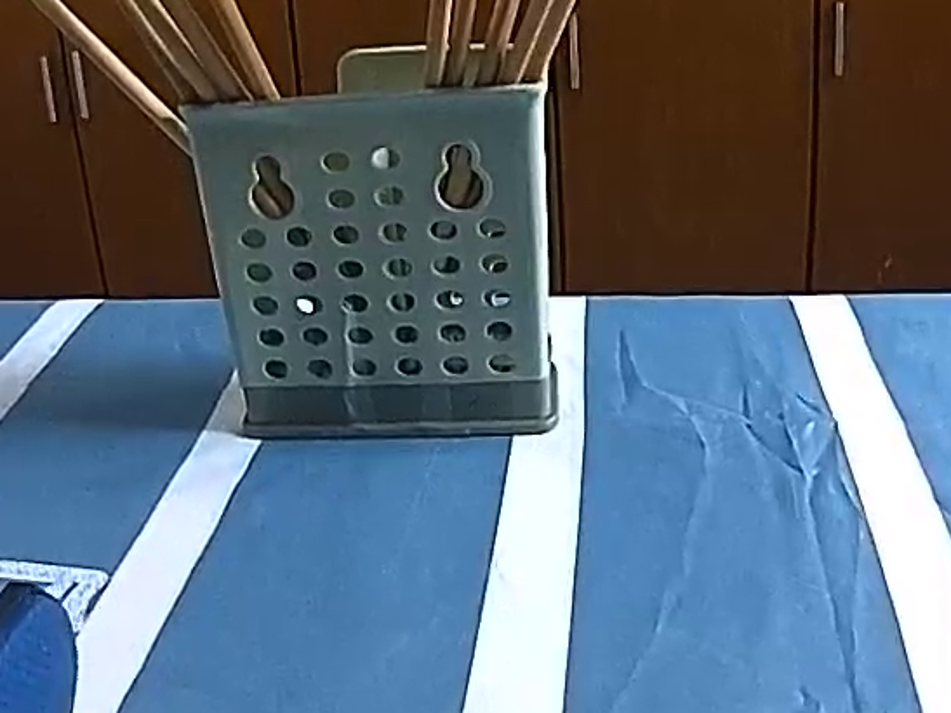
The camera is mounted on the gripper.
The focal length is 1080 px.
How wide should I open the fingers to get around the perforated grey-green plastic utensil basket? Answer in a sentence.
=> The breadth of the perforated grey-green plastic utensil basket is about 126 mm.
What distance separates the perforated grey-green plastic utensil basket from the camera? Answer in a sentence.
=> The distance from the camera to the perforated grey-green plastic utensil basket comes out to 387 mm.
